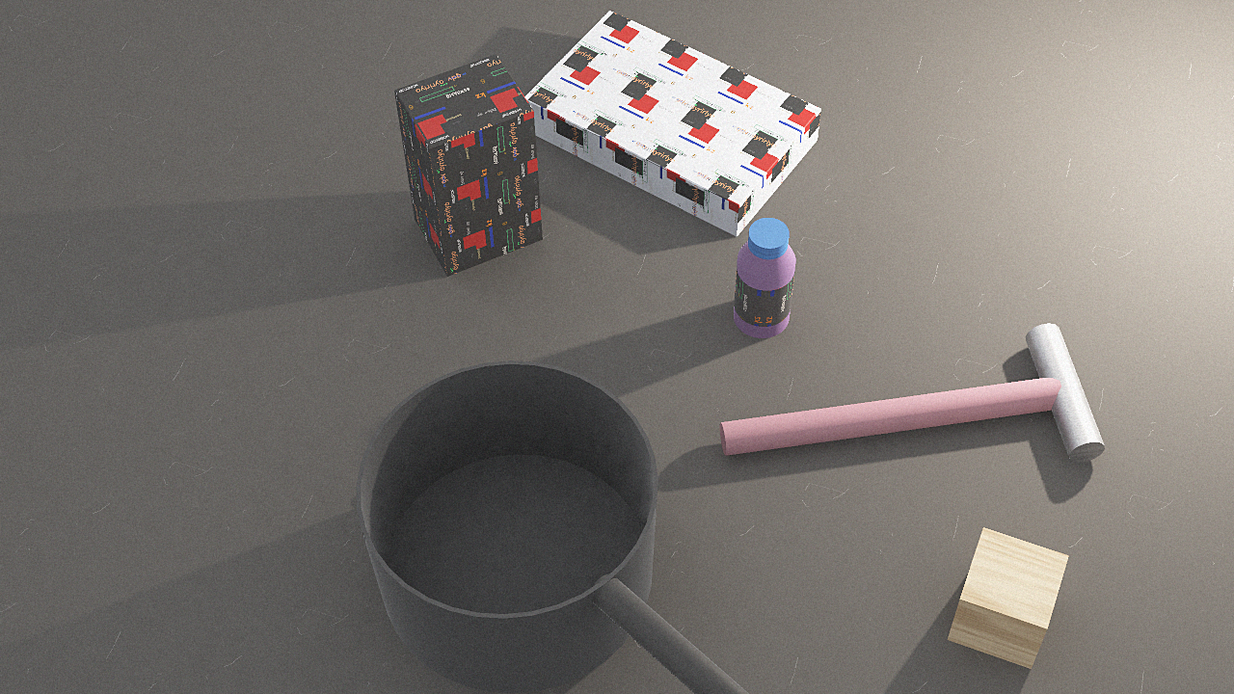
Measured from the camera, the cube near 1007,598 is 1.17 m away.
The box near 673,121 has a depth from the camera of 1.46 m.
Relative to the camera, the pot near 519,530 sits at a depth of 1.27 m.
Of the spot at pixel 554,126 and the spot at pixel 507,637, the one with the larger depth is the spot at pixel 554,126.
Relative to the camera, the bottle near 764,280 sits at a depth of 1.32 m.
